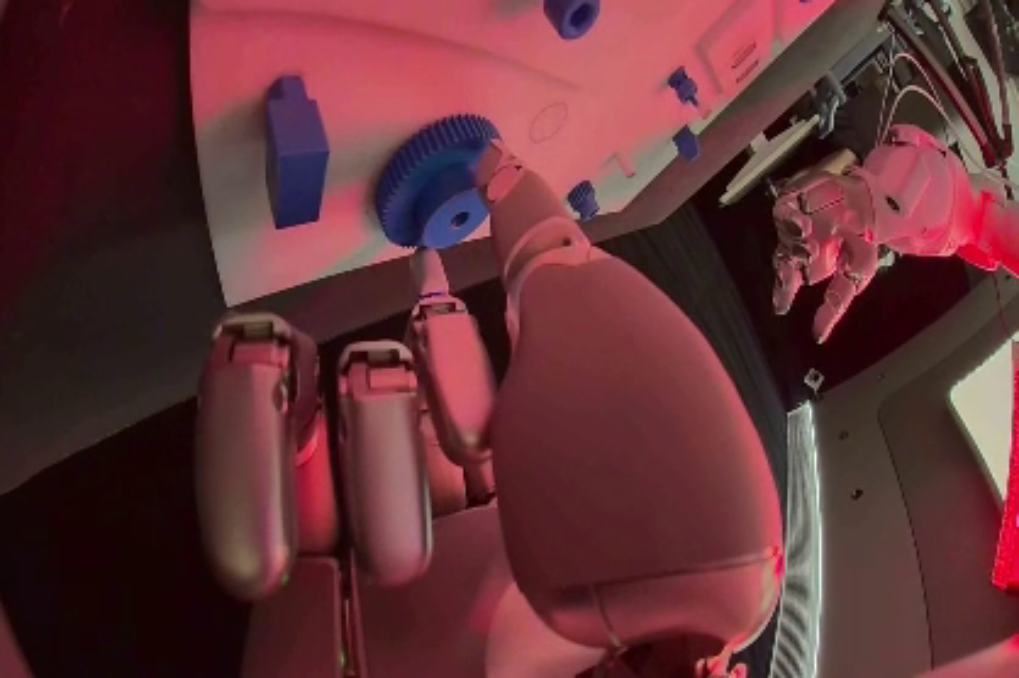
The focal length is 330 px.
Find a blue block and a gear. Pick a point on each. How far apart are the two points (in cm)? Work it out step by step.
Blue block: pixel (298, 149), depth ~ 5.8 cm
Gear: pixel (440, 181), depth ~ 11.9 cm
Difference across the image ~ 2.1 cm
Depth difference = 11.9 - 5.8 = 6.1 cm
Distance = sqrt(difference across the image**2 + depth difference**2) = sqrt(2.1**2 + 6.1**2) = 6.5 cm
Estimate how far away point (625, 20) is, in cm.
11.2
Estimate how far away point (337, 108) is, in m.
0.083
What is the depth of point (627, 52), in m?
0.133
